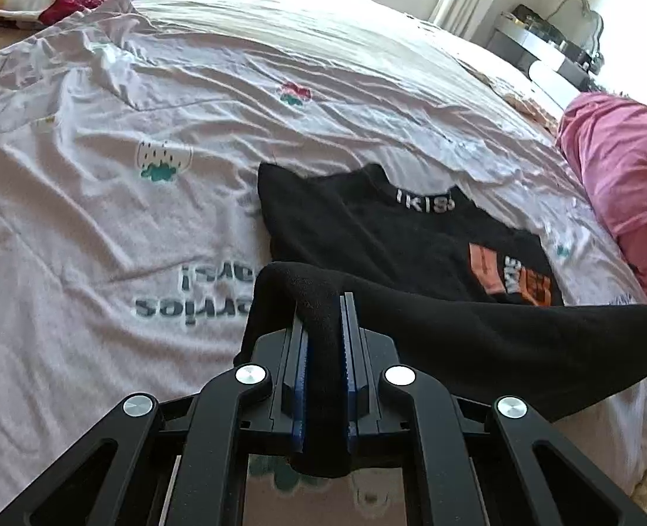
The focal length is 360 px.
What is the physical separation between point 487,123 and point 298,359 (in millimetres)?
779

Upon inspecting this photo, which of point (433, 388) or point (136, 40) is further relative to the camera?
point (136, 40)

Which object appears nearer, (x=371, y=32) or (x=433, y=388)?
(x=433, y=388)

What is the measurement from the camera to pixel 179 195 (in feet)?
1.04

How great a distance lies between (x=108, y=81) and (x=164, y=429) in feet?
1.52

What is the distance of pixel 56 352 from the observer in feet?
0.62

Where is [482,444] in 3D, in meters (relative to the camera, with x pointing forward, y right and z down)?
(0.067, 0.035, 0.041)

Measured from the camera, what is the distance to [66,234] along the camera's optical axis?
24.3cm

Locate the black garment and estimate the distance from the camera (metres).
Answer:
(382, 233), 0.360 metres

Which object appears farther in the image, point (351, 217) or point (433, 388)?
point (351, 217)

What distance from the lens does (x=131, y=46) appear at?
1.437 feet

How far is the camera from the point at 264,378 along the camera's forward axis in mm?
79

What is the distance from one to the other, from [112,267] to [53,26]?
0.50 metres

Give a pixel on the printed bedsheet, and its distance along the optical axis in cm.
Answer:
[89, 209], 26.6 cm

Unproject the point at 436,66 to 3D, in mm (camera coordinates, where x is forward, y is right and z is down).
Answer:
(926, 343, -576)

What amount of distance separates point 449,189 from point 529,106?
0.84 metres

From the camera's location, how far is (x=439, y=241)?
0.39m

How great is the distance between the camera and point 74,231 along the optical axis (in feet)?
0.81

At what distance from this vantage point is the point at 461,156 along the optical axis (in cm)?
57.5
